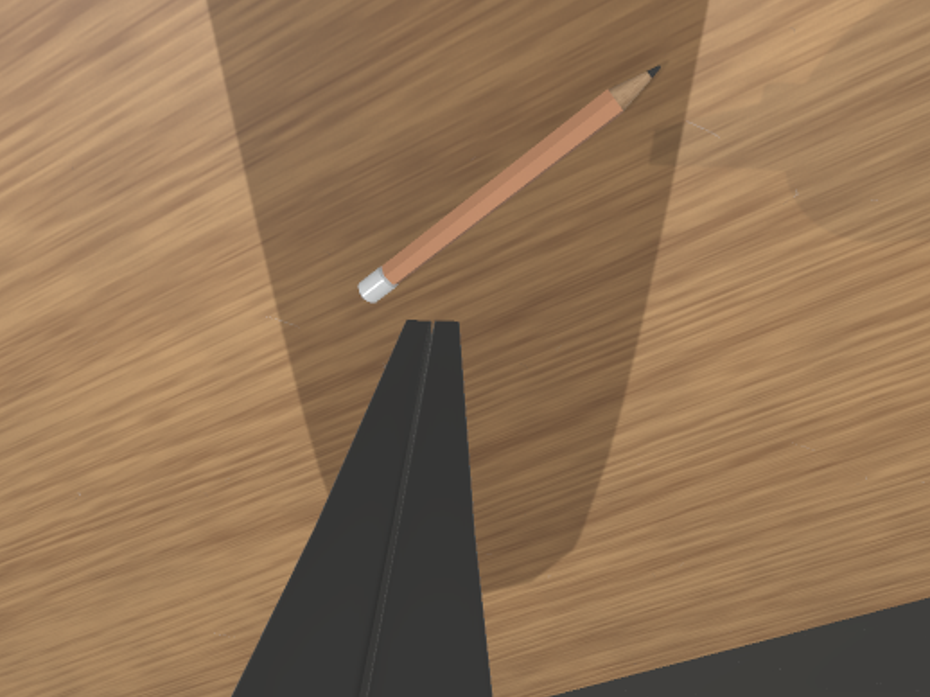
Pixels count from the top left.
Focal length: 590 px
**Question:** How far forward, along the gripper's axis, is the pencil at x=505, y=185 from the tips of the jaws in meters?
**Answer:** The pencil at x=505, y=185 is 0.081 m ahead.

**Question:** How far is the spot at x=512, y=63 from my fingertips in meters?
**Answer:** Looks like 0.096 m.

**Question:** How would you describe where the spot at x=130, y=455 is, relative to the fingers, on all three gripper axes in meters?
**Answer:** To get to the spot at x=130, y=455: 0.145 m to the left, 0.129 m down and 0.085 m forward.

